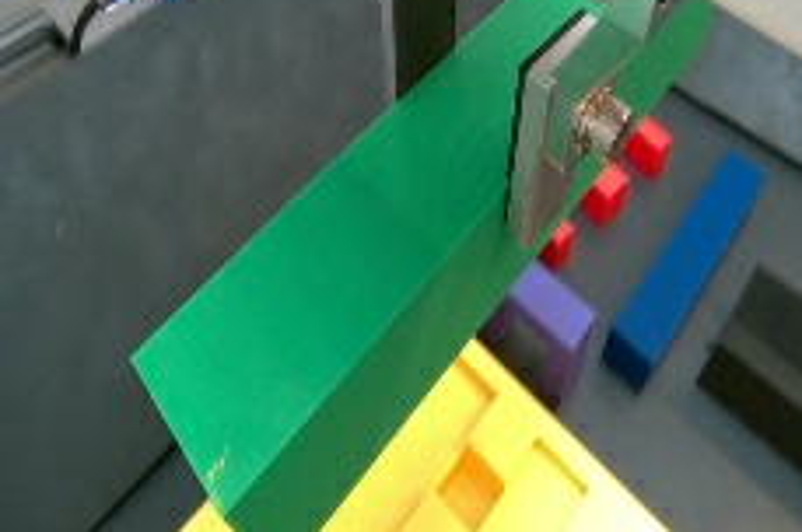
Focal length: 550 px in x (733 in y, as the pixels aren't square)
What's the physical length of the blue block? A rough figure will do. 201 millimeters
